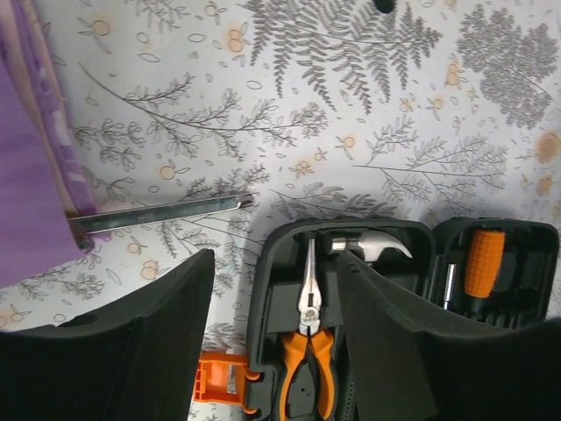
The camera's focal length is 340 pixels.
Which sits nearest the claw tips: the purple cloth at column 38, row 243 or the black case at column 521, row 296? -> the purple cloth
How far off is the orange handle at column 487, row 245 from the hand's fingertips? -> 232 mm
